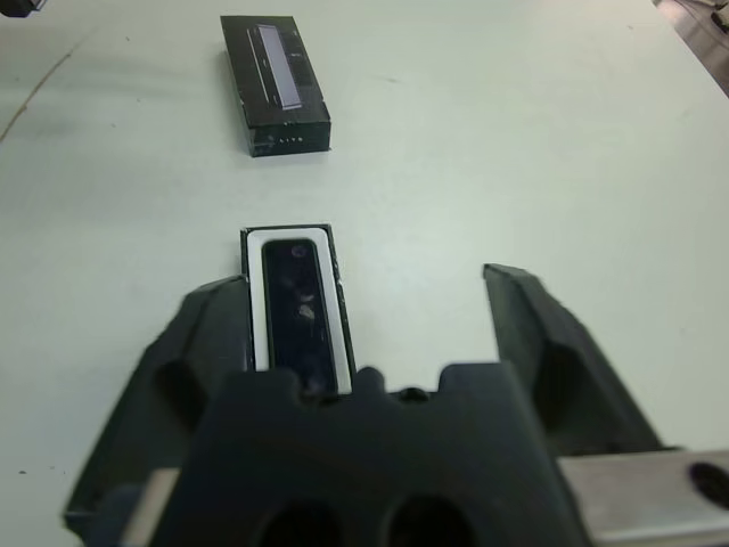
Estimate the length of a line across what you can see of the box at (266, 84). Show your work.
True size ~ 5.4 cm
Edge pixels: (236, 92), (314, 73)
Apparent size = sqrt((314 - 236)**2 + (92 - 73)**2) = 80 px
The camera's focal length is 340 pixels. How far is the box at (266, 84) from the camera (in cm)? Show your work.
Depth = focal length * true size / apparent size = 340 * 5.4 / 80 = 23.0 cm
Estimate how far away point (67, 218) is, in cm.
18.4
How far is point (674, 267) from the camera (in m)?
0.266
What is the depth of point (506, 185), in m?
0.264
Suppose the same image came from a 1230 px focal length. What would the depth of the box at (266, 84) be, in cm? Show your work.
Depth = focal length * true size / apparent size = 1230 * 5.4 / 80 = 83.0 cm
